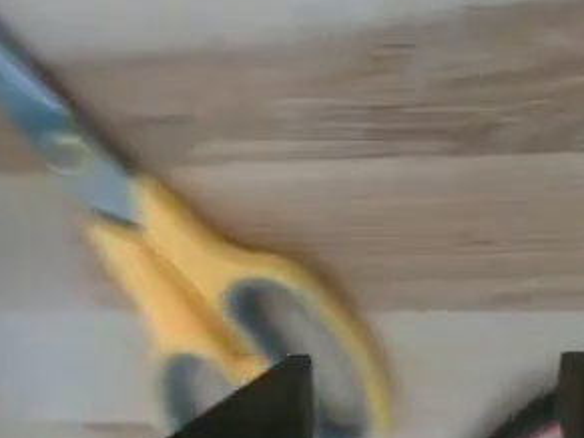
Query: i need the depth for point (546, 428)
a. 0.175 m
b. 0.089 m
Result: a.
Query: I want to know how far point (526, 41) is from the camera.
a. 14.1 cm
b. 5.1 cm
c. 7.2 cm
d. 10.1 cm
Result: a.
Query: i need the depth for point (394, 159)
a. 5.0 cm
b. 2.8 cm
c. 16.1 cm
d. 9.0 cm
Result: c.
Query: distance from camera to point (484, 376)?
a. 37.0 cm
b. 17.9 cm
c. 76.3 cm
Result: b.
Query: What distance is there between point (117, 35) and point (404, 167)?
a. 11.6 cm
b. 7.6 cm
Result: b.
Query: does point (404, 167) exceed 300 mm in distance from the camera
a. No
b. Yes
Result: a.
